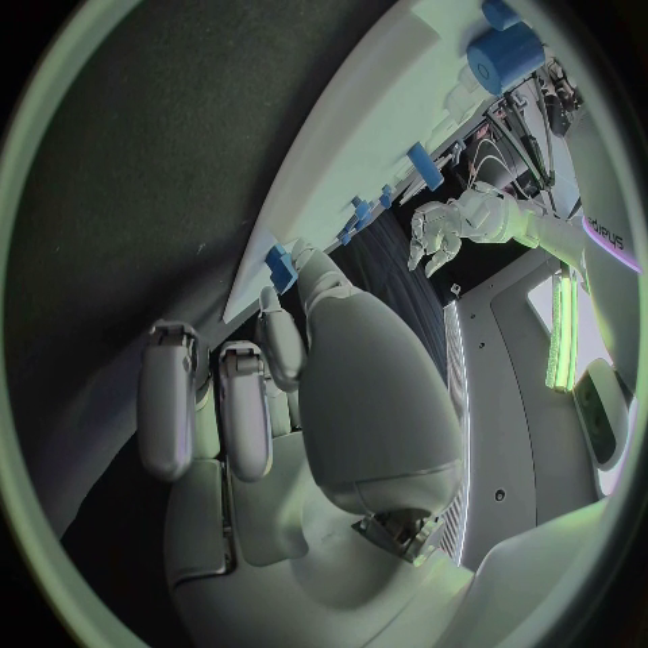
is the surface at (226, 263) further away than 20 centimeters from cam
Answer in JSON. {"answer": false}
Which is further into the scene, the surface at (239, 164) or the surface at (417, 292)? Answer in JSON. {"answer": "surface at (417, 292)"}
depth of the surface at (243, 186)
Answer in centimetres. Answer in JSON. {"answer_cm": 7.1}
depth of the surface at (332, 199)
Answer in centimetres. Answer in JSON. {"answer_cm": 10.8}
